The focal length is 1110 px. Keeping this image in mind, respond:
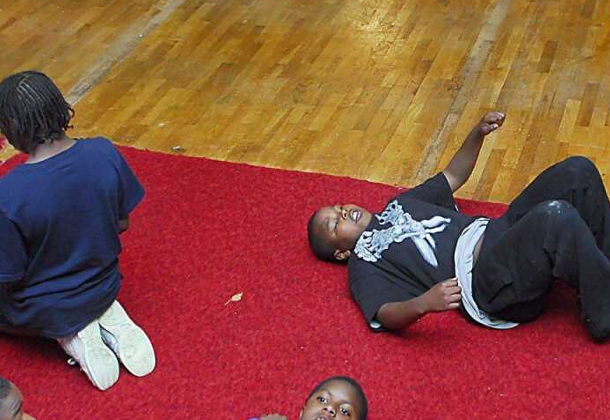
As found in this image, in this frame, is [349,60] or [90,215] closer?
[90,215]

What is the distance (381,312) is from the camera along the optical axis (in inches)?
121

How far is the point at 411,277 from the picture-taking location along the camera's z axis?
3156 mm

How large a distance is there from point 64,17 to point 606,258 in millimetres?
3051

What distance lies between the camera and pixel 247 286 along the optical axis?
3.36 m

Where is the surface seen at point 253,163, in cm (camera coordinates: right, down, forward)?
(-18, -17, 399)

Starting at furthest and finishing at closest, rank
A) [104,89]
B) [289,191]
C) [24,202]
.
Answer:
[104,89] > [289,191] > [24,202]

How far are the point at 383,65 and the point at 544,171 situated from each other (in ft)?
4.61

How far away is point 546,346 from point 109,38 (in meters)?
2.67

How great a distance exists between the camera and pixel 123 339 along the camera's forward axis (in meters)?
3.07

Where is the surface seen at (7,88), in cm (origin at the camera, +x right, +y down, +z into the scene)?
(-74, -31, 287)

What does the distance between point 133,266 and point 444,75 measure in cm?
168

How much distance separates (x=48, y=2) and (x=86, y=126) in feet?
4.07

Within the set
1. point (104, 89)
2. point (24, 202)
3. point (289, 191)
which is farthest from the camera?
point (104, 89)

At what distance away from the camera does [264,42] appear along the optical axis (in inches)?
191

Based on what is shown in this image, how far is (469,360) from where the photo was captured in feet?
9.90

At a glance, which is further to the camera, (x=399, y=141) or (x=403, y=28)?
(x=403, y=28)

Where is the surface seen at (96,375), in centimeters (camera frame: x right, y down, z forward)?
(-54, 43, 301)

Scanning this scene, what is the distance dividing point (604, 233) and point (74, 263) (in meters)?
1.44

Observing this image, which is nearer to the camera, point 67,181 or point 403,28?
point 67,181

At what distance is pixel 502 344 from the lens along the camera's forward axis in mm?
3064

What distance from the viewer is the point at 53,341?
3.21 m

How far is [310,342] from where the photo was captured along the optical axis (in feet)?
10.2
